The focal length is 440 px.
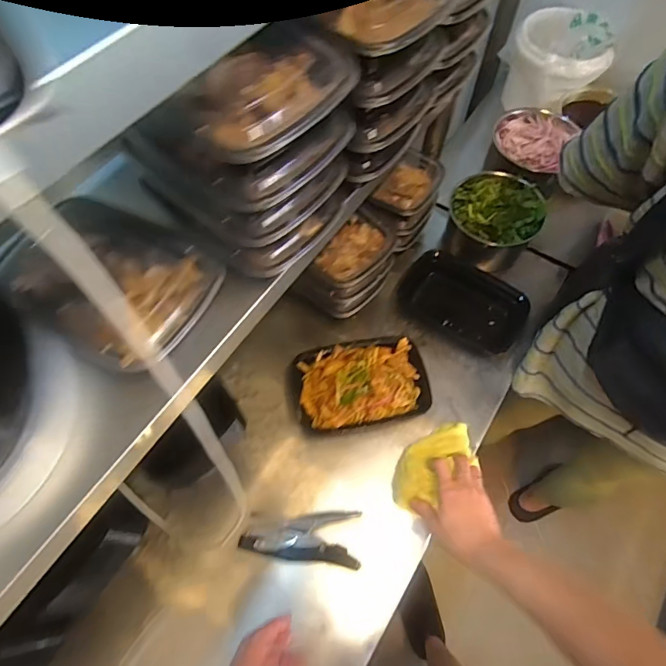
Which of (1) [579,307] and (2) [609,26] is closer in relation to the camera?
(1) [579,307]

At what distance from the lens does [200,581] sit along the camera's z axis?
1.906ft

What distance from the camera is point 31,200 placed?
0.159m

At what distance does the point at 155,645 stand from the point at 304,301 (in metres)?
0.531

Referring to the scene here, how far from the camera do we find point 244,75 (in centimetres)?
32.9

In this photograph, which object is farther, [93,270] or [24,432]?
[24,432]

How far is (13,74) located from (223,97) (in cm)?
21.9

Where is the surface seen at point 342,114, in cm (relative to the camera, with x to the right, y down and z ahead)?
(0.8, -18.4, 36.7)

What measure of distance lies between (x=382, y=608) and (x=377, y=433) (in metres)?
0.231

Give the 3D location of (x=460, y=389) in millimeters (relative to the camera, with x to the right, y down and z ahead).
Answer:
(214, 94, 728)

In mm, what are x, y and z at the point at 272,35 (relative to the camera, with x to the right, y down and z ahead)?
(-45, -223, 326)

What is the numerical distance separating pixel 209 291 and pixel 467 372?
48.5 centimetres

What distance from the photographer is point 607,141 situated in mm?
483

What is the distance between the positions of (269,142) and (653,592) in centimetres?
155.3

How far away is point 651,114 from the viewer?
41.2cm

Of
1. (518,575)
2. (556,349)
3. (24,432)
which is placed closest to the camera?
(24,432)

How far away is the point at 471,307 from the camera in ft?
2.546

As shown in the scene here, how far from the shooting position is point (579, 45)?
0.941m

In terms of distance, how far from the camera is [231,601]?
0.570 metres

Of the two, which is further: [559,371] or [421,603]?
[421,603]

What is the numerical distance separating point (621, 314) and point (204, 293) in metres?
0.487

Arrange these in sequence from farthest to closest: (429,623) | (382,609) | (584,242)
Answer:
(429,623) → (584,242) → (382,609)

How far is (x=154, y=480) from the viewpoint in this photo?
0.640 metres
